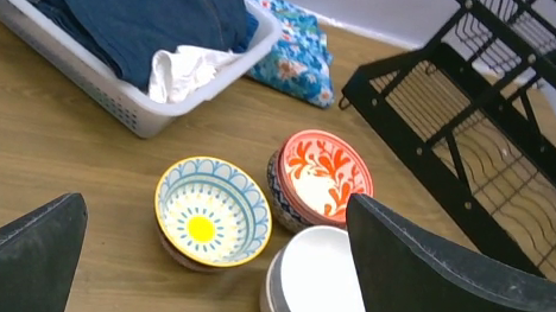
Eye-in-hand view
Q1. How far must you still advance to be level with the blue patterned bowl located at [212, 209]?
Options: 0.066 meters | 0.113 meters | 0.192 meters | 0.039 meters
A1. 0.192 meters

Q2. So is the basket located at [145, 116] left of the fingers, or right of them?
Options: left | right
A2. left

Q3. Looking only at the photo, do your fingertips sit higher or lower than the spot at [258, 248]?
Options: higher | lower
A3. higher

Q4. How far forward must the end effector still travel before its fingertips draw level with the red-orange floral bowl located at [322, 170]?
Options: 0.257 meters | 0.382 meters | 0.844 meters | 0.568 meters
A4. 0.257 meters

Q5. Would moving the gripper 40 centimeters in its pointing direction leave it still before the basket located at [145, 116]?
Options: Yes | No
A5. No

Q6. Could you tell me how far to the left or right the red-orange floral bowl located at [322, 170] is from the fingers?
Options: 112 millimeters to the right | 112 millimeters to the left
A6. 112 millimeters to the right

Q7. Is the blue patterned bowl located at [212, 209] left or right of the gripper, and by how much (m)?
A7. 0.018 meters to the left.

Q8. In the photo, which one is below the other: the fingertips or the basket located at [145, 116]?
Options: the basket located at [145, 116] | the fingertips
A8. the fingertips

